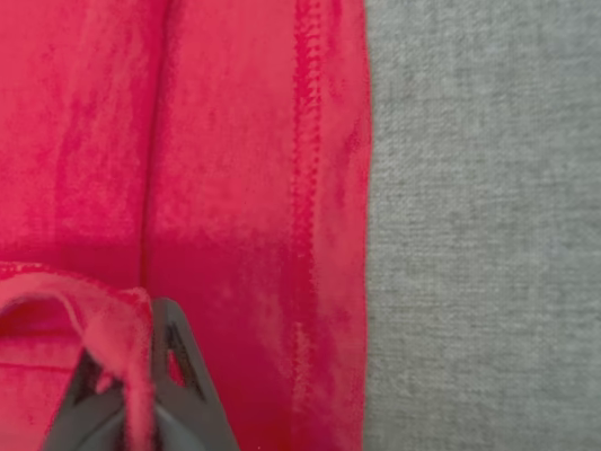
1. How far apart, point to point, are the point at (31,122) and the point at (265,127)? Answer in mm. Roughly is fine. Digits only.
69
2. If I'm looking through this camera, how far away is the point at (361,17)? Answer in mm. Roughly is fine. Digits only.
140
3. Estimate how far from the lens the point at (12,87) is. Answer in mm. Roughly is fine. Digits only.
153
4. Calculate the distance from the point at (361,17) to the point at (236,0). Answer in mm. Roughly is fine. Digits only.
30
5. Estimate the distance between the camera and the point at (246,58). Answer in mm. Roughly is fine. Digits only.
142
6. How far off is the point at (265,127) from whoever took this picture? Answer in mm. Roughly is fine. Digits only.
142
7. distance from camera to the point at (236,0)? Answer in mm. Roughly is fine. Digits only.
143
